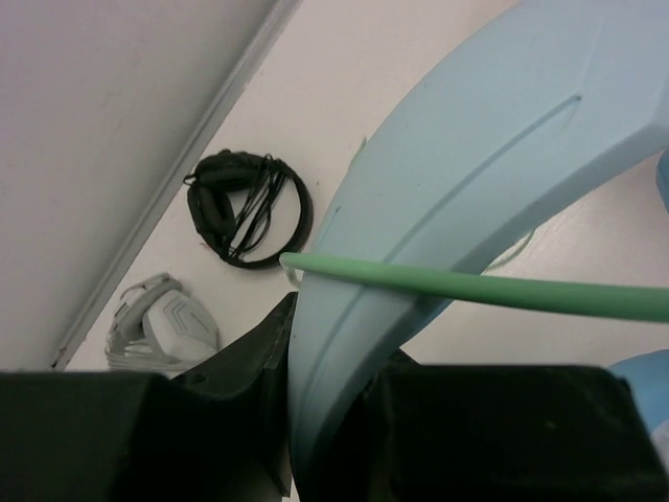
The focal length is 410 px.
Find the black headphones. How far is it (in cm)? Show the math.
Location: (224, 173)
Opposite edges: (227, 149), (274, 266)
Apparent span = sqrt((274 - 227)^2 + (266 - 149)^2) = 126 px
Physical span: about 18.0 cm
Distance from the camera = focal length * physical span / apparent span = 410 * 18.0 / 126 = 58.6 cm
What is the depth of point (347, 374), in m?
0.074
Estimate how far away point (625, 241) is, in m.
0.446
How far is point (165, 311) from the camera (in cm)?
55.8
